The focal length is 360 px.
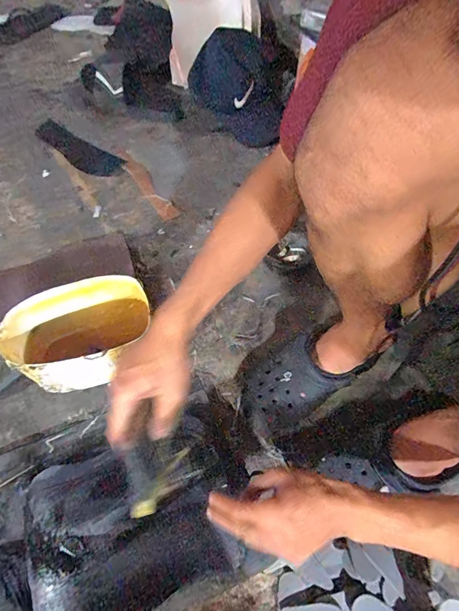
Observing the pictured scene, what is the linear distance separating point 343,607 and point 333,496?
18.3 centimetres

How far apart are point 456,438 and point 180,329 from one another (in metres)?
0.32

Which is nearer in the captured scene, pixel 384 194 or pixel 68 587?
pixel 384 194

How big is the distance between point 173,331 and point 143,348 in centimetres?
3.8

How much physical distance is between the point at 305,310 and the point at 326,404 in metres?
0.17

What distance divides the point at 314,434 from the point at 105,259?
0.47m

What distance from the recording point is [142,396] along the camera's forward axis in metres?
0.37

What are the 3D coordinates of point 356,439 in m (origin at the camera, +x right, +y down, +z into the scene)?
(0.175, 0.184, 0.498)

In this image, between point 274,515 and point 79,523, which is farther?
point 79,523

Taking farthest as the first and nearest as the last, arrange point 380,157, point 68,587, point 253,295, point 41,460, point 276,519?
point 253,295, point 41,460, point 68,587, point 276,519, point 380,157

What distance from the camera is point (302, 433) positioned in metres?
0.53

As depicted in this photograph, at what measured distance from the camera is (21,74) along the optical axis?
1.07 metres

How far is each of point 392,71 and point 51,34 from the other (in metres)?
1.18

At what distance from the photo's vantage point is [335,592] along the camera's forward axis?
447 mm

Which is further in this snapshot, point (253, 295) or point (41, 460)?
point (253, 295)

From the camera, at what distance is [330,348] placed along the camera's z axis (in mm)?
523

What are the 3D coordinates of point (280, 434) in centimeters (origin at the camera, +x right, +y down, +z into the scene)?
(7.5, 19.0, 53.4)

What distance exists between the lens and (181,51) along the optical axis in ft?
2.89

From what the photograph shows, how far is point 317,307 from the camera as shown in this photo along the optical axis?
64.2cm

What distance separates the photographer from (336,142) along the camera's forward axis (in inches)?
8.08

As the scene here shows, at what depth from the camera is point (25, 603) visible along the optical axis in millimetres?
424

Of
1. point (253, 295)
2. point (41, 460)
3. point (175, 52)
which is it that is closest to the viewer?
point (41, 460)

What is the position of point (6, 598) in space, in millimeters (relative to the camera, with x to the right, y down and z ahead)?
(-260, 342, 423)
